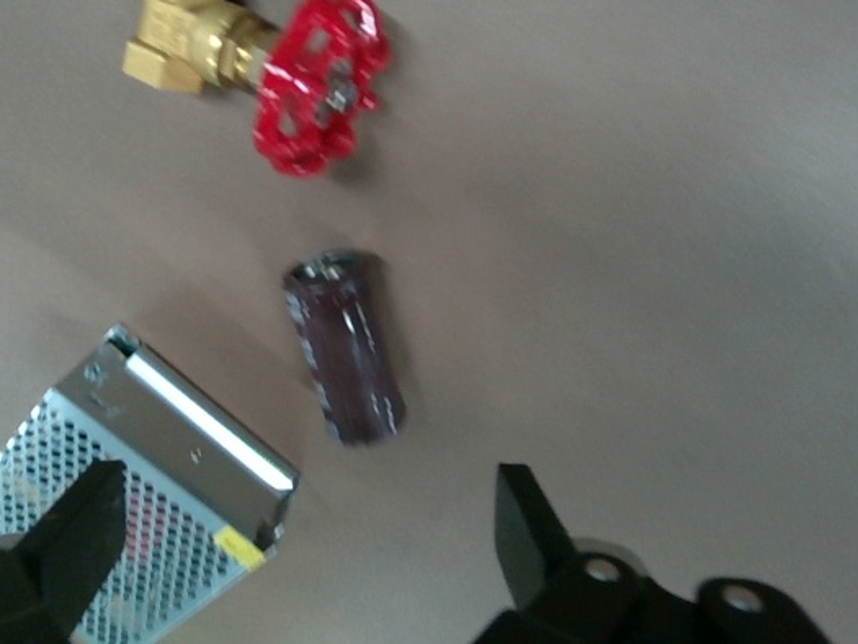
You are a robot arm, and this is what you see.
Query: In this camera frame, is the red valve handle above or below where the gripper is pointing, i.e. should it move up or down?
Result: up
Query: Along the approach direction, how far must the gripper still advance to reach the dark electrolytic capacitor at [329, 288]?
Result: roughly 0.041m
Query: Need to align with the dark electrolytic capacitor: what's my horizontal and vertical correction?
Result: right: 0.004m; up: 0.049m
